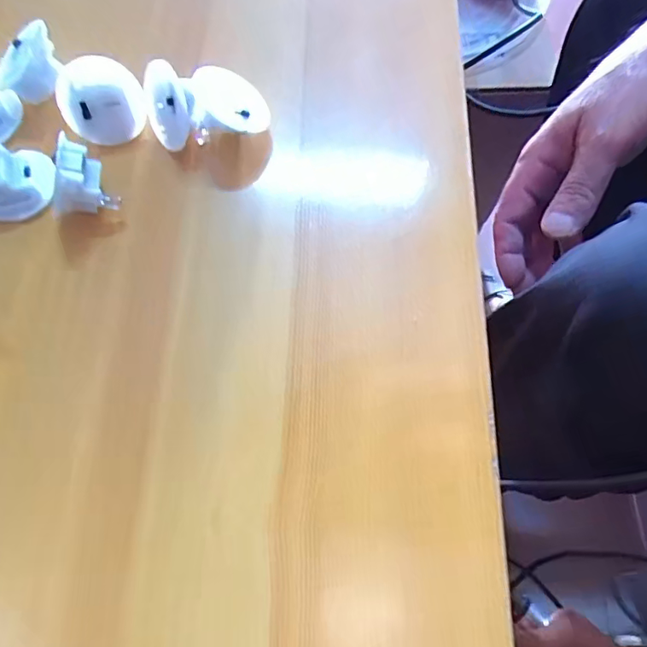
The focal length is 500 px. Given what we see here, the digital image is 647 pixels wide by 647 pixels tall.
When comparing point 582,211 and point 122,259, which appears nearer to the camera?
point 122,259

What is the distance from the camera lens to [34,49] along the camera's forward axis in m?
0.21

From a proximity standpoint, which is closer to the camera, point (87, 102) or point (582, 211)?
point (87, 102)

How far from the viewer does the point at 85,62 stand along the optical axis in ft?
0.64

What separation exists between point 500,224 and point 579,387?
0.14 m

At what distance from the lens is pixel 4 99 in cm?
21.5

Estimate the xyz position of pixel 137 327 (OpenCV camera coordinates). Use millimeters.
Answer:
(-76, 2, 204)

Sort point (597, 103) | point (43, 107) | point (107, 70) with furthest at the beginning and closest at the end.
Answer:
point (597, 103) > point (43, 107) > point (107, 70)

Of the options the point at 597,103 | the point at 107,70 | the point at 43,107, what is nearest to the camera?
the point at 107,70

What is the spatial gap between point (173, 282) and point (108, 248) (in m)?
0.03

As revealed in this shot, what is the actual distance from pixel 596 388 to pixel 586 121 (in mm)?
158

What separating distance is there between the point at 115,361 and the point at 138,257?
0.144ft

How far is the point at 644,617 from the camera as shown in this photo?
0.58 metres

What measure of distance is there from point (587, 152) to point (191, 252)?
0.23m

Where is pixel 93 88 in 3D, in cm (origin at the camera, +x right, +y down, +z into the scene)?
(-9.3, -9.5, 20.2)

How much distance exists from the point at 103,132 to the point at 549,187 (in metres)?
0.26

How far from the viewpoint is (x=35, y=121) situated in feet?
0.73

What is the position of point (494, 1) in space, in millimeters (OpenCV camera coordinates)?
(165, -311, 484)

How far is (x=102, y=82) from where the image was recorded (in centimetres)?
20.2

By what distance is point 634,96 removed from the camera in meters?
0.27

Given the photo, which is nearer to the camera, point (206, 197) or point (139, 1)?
point (206, 197)

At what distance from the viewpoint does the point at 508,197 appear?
0.33m

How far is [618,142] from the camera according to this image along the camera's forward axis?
0.28 meters
